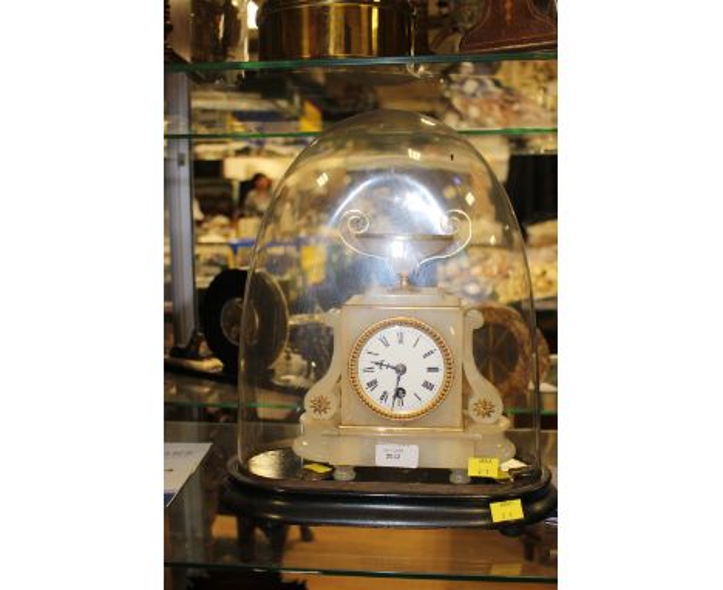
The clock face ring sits 1.32 m from the camera.
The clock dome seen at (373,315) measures 0.29 m across.
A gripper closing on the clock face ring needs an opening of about 0.10 m.
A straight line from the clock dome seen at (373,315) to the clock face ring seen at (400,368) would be 0.06 m long.
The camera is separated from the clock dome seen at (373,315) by 1.32 m.
